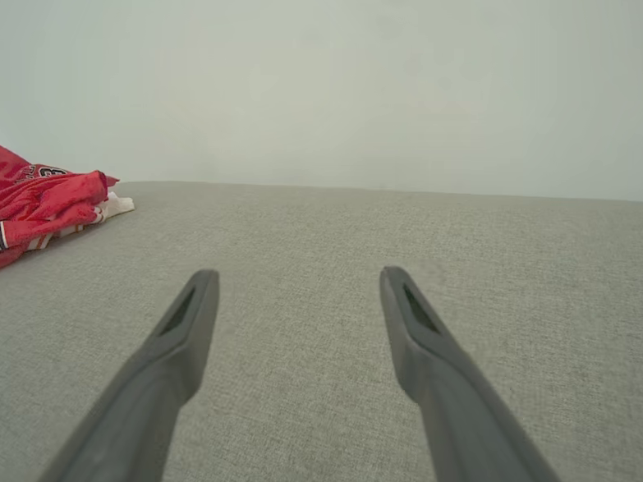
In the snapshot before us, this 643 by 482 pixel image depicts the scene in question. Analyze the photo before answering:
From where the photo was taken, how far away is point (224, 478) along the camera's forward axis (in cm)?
18.4

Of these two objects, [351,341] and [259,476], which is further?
[351,341]

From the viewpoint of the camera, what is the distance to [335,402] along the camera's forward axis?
0.205 m

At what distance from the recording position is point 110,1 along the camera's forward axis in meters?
0.629

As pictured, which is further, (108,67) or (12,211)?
(108,67)

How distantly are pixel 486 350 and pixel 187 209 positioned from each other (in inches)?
13.30

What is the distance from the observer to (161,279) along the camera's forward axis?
12.37 inches

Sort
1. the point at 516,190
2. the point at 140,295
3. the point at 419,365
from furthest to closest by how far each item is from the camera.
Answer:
the point at 516,190 → the point at 140,295 → the point at 419,365

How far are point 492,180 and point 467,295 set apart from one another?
32.9cm

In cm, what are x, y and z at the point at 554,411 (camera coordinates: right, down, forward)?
(10.6, 7.8, 18.6)

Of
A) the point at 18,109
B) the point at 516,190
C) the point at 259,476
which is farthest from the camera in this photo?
the point at 18,109

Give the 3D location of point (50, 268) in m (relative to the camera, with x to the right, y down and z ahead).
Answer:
(-0.252, 0.026, 0.366)

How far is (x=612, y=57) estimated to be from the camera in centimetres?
42.0

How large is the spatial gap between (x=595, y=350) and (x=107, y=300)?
0.321 metres

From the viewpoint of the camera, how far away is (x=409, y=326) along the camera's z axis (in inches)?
3.40

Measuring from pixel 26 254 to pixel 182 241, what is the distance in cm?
18.3

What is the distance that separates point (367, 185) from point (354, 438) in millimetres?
459

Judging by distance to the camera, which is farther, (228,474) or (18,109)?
(18,109)

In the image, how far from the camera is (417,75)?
505mm

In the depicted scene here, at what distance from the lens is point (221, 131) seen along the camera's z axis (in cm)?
67.0

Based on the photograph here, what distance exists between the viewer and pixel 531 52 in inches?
17.58

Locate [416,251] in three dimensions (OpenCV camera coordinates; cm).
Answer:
(7.1, 0.8, 30.7)

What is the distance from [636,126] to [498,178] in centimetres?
15.3
